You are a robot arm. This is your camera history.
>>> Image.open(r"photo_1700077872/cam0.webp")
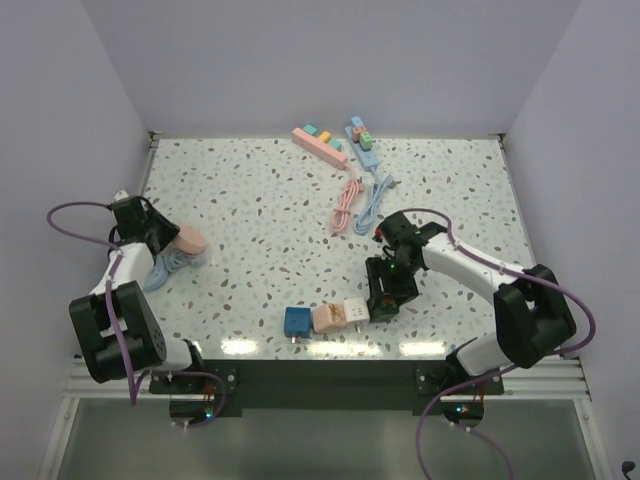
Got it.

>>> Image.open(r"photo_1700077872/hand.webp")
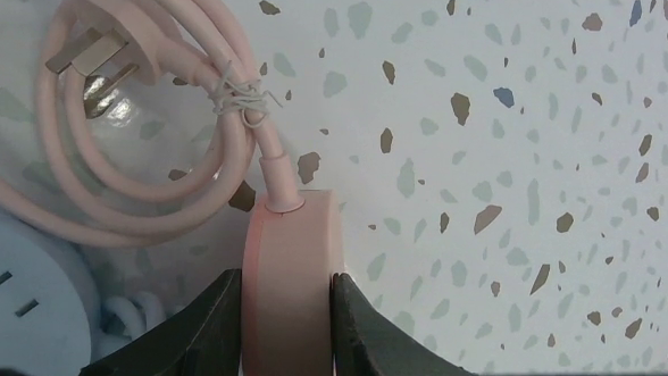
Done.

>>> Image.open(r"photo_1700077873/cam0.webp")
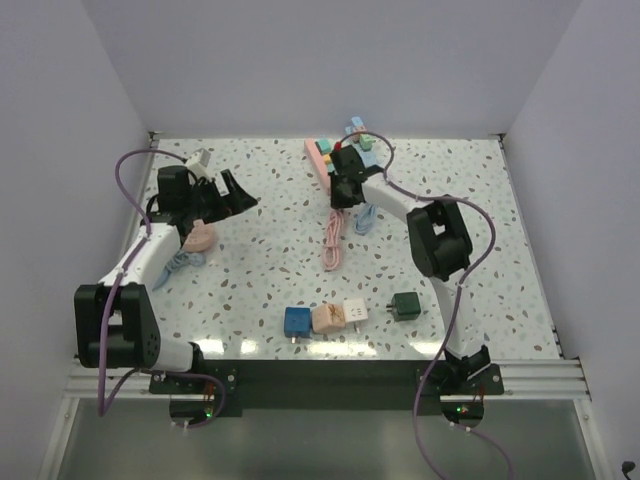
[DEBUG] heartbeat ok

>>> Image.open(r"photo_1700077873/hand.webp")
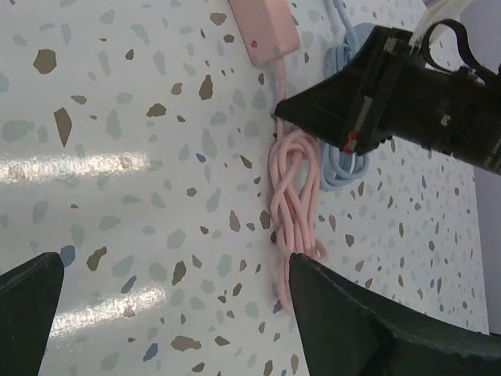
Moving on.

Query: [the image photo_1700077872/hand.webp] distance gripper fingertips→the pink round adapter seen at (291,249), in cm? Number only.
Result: 1.9
